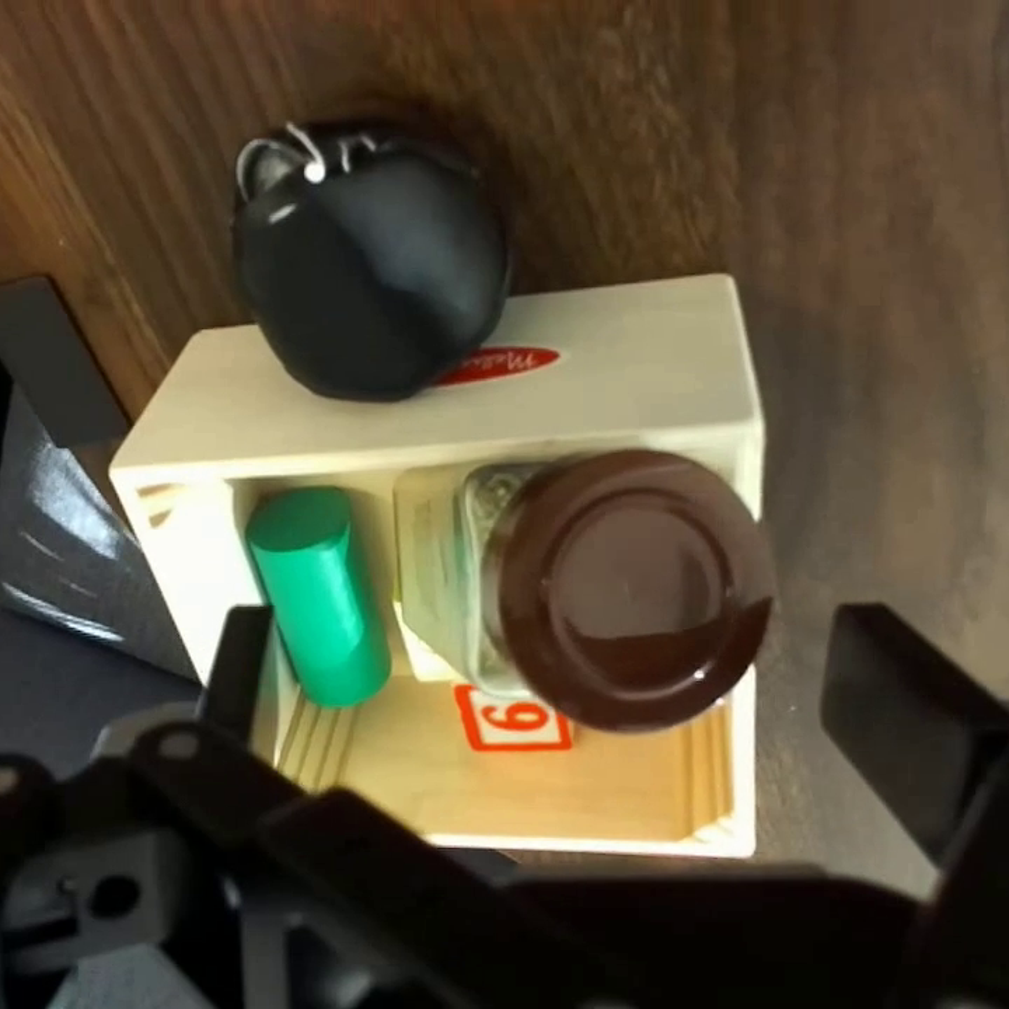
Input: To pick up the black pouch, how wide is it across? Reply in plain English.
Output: It measures about 54 millimeters.
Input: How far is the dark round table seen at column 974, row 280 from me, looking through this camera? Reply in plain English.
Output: The depth is 223 millimeters.
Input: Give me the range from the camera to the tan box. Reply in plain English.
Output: Its depth is about 210 millimeters.
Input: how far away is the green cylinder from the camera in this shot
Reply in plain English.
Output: Around 276 millimeters.
